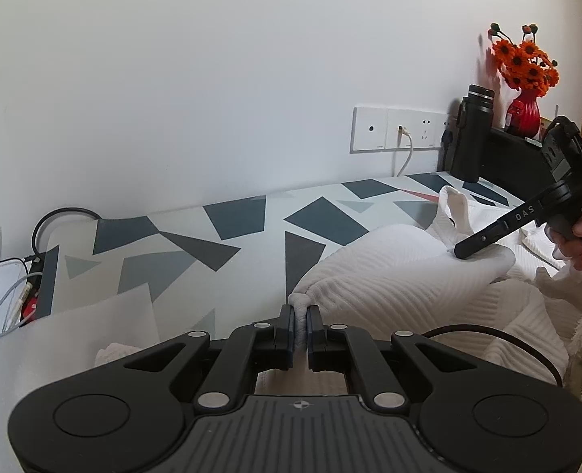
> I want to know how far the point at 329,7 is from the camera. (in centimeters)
I'd say 39.9 cm.
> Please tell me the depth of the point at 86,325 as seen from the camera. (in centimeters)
I'd estimate 25.5 cm.
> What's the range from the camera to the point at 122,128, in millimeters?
Looks like 366 mm.
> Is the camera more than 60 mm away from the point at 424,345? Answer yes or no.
Yes.
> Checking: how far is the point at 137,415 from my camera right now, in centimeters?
Its depth is about 5.0 cm.
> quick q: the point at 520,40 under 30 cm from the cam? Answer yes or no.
No.
